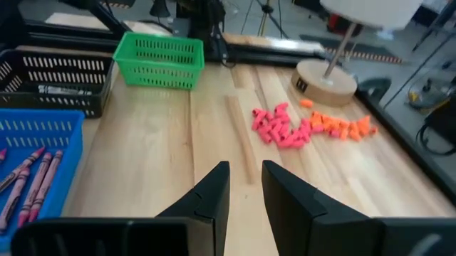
The camera is separated from the maroon crayon seen at (15, 195) by 9.5 inches.
Aligning the TCP with the maroon crayon seen at (15, 195) requires a shift to the left.
